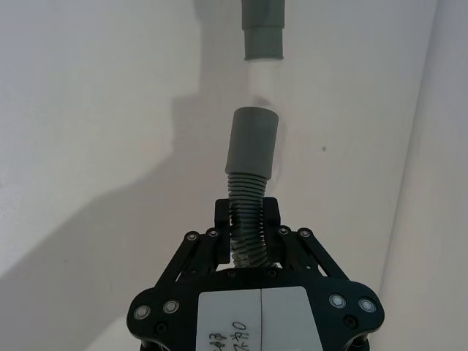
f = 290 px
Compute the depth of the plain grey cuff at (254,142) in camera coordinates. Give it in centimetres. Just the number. 17.0
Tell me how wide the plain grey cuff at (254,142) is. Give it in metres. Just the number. 0.027
